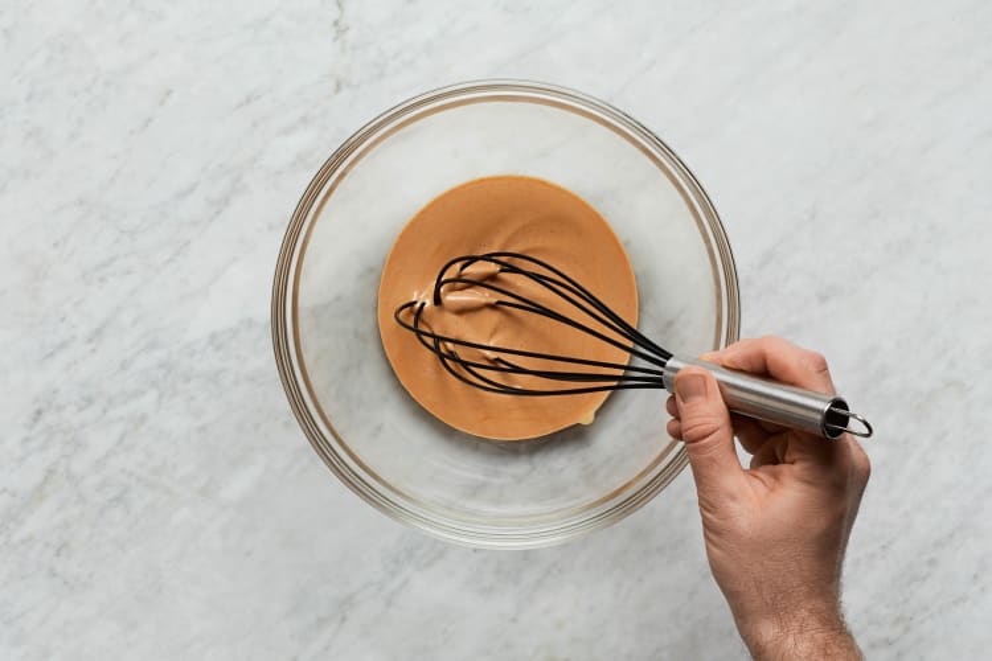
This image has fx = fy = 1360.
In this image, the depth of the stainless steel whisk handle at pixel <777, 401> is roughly 63.0 cm.
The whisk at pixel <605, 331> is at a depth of 76.3 cm.
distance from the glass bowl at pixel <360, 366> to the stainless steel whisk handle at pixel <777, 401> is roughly 25.4 cm
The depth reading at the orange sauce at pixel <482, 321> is 76.0 cm.
